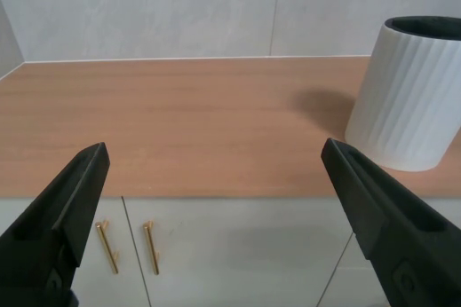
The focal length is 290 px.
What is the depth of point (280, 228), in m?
0.498
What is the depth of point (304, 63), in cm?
84.7
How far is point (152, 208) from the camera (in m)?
0.467
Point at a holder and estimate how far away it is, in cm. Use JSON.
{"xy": [423, 89], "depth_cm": 37.5}
